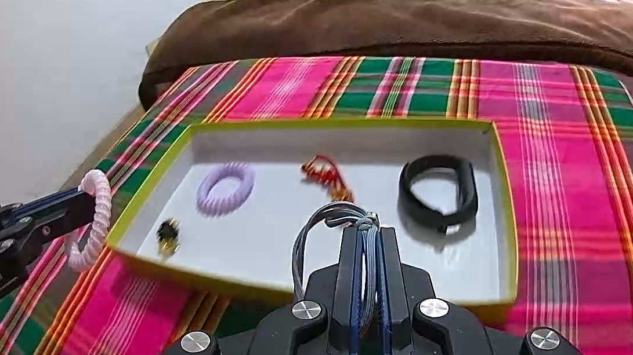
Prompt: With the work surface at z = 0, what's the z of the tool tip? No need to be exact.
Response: 9 cm

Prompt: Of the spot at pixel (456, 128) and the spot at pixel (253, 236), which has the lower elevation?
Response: the spot at pixel (253, 236)

